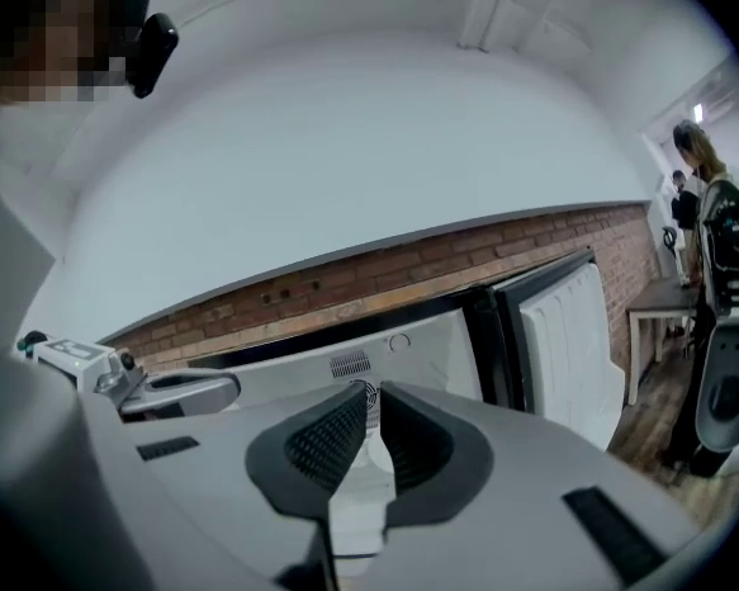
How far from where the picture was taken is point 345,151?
547 millimetres

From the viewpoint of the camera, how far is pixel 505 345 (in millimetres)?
171

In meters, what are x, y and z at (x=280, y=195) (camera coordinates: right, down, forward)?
(-0.283, -0.317, 0.535)

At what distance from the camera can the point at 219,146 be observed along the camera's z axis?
548mm

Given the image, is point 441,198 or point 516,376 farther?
point 441,198

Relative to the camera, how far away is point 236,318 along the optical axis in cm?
63.5

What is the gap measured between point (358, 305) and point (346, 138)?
1.925ft

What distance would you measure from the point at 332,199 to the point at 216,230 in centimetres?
41.8

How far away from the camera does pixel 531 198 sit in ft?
1.78

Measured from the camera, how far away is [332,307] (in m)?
0.64

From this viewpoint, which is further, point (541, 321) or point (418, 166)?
point (418, 166)

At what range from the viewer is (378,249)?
0.65m

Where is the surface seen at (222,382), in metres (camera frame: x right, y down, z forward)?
(-0.128, 0.077, 0.135)

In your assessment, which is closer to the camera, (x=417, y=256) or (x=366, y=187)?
(x=366, y=187)

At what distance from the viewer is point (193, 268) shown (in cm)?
52.0

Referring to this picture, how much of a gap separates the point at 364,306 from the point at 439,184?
47.1cm

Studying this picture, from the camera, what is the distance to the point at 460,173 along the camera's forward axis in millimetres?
547

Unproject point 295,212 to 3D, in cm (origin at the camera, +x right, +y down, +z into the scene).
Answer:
(-22.4, -25.3, 53.2)

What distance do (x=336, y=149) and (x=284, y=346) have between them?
2.132 ft

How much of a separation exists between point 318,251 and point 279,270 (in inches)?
5.38

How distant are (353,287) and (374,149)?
481 mm

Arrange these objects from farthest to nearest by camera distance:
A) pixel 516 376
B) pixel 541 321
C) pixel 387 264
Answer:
pixel 387 264
pixel 541 321
pixel 516 376

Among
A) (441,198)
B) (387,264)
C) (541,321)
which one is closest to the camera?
(541,321)
